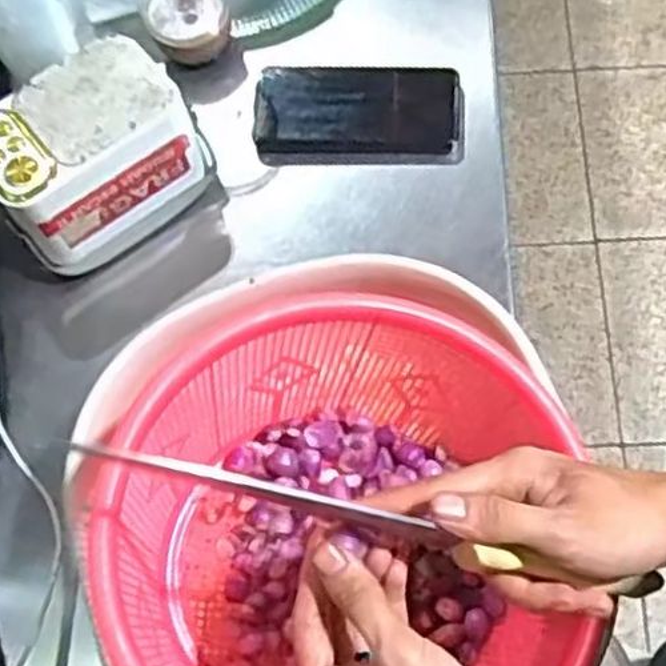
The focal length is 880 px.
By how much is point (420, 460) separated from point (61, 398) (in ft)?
0.886

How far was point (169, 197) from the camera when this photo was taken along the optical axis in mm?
712

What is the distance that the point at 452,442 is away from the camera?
549mm

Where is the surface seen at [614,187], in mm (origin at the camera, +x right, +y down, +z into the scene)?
(540, -278, 1671)

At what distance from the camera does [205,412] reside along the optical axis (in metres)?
0.550

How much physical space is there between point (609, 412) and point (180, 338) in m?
1.088

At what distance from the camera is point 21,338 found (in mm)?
702

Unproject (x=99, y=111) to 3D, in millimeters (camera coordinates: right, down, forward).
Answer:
(-164, -156, 667)

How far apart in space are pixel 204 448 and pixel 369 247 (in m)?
0.229

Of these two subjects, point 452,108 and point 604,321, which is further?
point 604,321

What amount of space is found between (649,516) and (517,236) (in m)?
1.311

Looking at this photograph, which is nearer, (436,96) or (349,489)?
(349,489)

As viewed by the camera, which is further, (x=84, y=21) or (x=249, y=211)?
(x=84, y=21)

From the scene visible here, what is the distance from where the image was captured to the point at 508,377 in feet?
1.581

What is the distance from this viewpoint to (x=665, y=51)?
1807mm

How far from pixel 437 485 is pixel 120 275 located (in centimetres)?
39.8

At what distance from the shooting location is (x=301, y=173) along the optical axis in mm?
727

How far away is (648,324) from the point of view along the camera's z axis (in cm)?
153.5

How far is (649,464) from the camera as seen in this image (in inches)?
56.43

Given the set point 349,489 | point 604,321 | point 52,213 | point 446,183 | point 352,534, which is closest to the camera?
point 352,534

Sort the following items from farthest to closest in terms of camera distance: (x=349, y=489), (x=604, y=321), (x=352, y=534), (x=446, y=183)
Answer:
(x=604, y=321), (x=446, y=183), (x=349, y=489), (x=352, y=534)

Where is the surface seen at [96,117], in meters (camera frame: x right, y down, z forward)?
(-0.166, -0.151, 0.666)

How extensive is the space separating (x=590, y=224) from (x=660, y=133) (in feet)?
0.827
